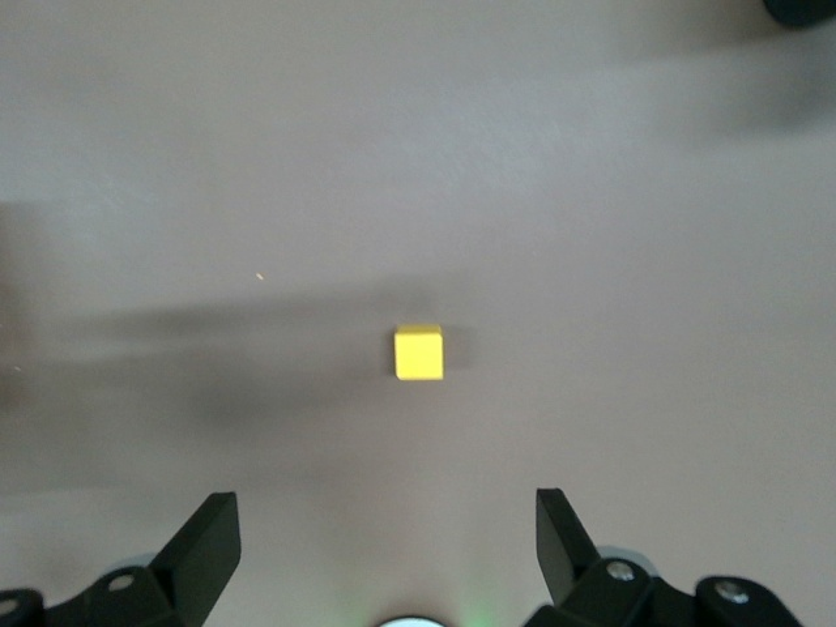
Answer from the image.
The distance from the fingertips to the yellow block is 38 cm.
